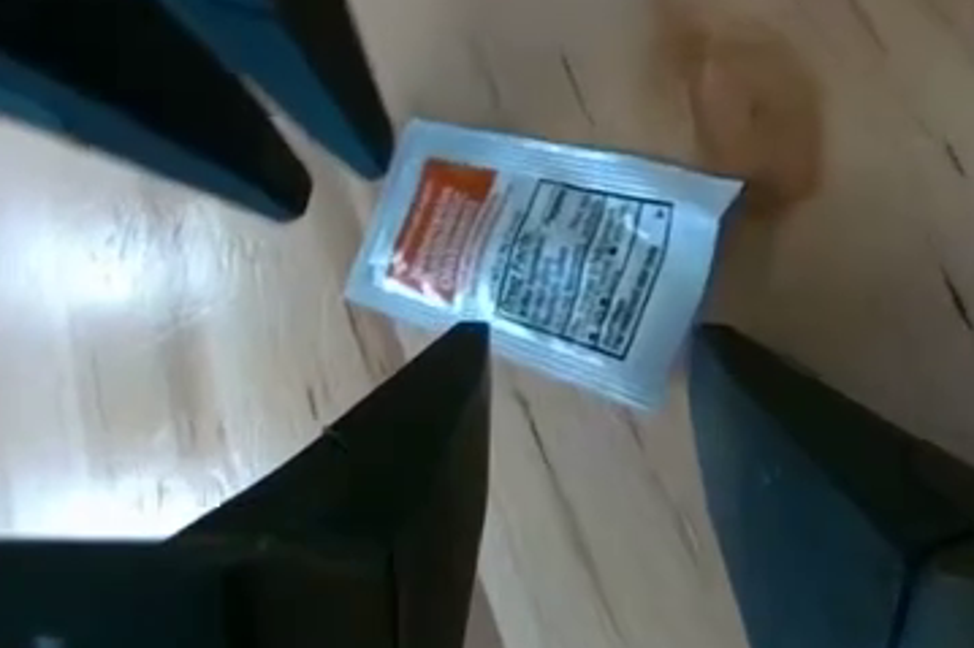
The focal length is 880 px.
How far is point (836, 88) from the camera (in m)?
0.091
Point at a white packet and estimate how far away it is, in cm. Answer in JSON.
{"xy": [543, 239], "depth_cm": 10.7}
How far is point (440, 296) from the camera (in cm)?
11.5
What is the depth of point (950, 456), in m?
0.073
